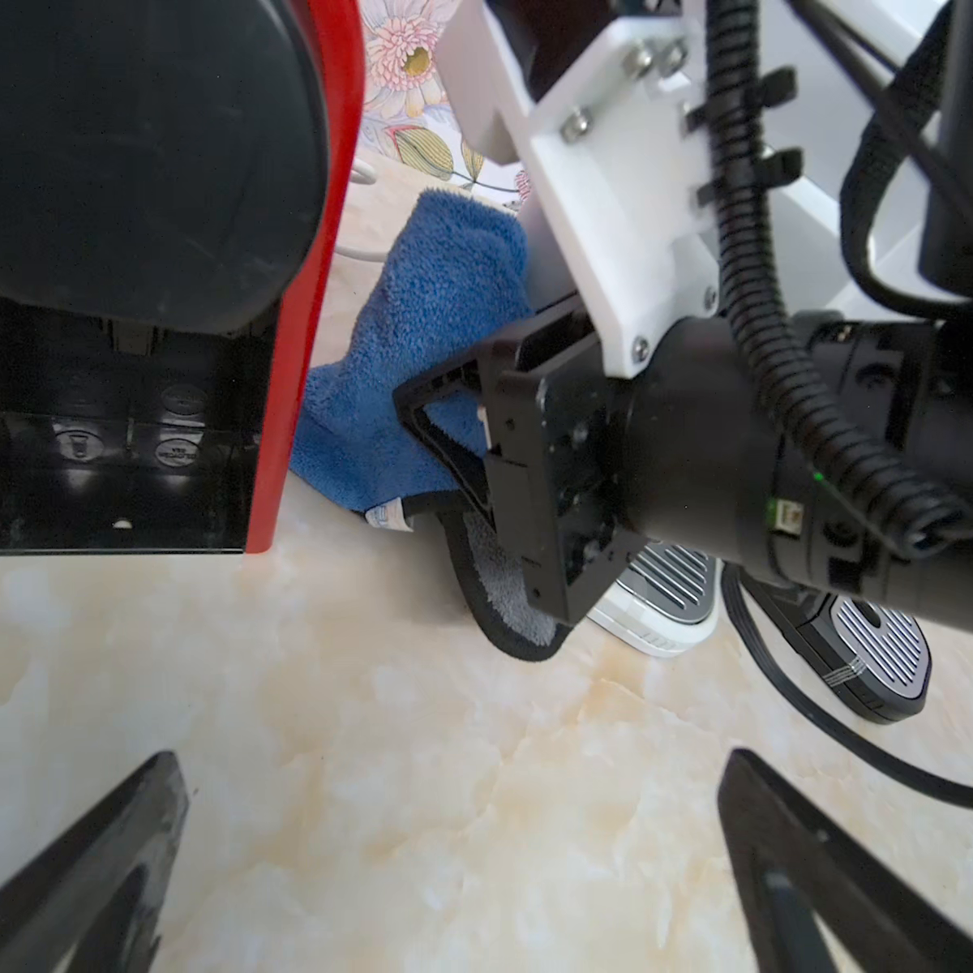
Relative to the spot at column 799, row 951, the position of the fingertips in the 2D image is higher.
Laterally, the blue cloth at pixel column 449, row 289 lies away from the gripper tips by 0.2cm left.
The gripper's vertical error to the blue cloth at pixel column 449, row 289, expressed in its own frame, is 5.9cm up.
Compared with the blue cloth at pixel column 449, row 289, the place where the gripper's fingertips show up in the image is lower.
